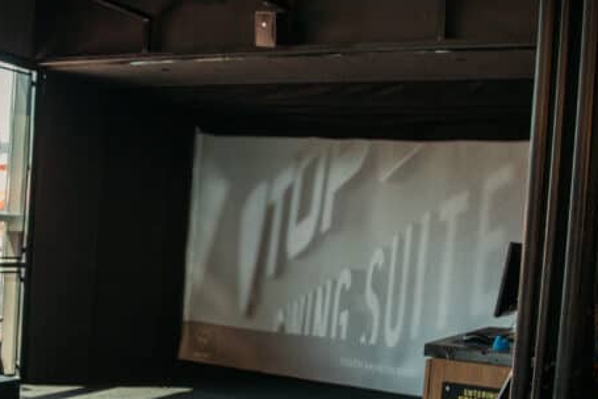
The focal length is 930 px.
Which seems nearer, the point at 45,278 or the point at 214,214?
the point at 45,278

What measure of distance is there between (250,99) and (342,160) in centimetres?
109

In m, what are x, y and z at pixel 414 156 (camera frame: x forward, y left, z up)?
(7.85, -0.93, 0.34)

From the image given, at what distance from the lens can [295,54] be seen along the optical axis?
19.8 ft

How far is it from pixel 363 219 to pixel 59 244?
2576 millimetres

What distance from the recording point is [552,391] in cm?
282

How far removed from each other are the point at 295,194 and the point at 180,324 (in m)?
1.54

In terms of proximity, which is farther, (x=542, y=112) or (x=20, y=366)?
(x=20, y=366)

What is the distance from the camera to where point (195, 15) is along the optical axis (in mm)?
6400

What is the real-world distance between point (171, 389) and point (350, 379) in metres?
1.59

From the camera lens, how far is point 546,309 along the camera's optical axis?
9.16 feet

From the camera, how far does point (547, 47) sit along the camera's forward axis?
284 centimetres

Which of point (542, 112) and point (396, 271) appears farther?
point (396, 271)

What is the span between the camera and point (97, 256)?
23.9 ft

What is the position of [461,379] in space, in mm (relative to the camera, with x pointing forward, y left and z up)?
(3980, -680, -764)

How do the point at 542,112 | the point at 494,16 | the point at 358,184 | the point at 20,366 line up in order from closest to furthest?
the point at 542,112
the point at 494,16
the point at 20,366
the point at 358,184

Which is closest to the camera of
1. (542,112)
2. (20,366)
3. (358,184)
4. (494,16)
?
(542,112)

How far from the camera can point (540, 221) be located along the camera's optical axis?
2.84 m

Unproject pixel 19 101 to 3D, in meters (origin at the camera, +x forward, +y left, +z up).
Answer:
(6.89, 2.12, 0.75)

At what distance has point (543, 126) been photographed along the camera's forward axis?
284cm

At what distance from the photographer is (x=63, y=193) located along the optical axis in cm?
706

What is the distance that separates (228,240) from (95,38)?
250 centimetres

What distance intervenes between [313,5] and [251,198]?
107 inches
